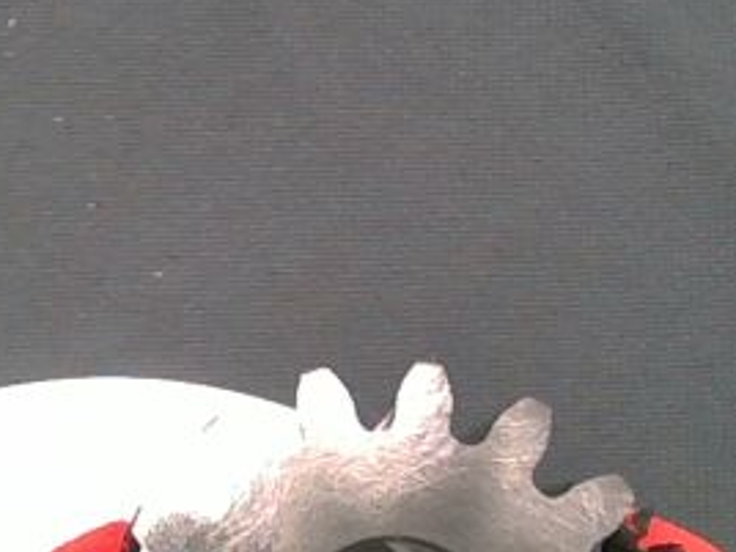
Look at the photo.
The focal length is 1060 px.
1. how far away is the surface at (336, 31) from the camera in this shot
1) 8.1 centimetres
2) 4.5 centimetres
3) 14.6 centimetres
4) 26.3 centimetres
3
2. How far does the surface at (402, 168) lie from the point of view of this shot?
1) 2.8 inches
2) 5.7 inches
2
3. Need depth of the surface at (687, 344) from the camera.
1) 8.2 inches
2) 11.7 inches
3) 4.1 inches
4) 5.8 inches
4
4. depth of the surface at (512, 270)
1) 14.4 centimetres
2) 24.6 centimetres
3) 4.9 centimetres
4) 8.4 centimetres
1
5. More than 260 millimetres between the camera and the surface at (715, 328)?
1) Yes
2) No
2
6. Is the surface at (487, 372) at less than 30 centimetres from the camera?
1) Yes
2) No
1
